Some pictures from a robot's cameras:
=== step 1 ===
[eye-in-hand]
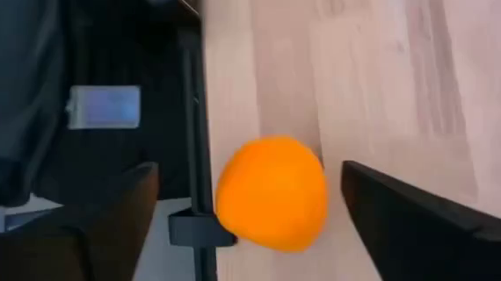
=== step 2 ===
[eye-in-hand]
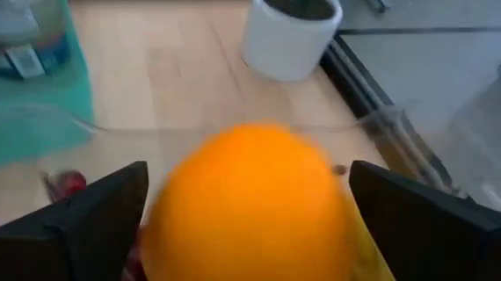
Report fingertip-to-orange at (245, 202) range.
Looks like 2.2 centimetres.

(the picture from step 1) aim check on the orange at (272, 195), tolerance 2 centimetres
No

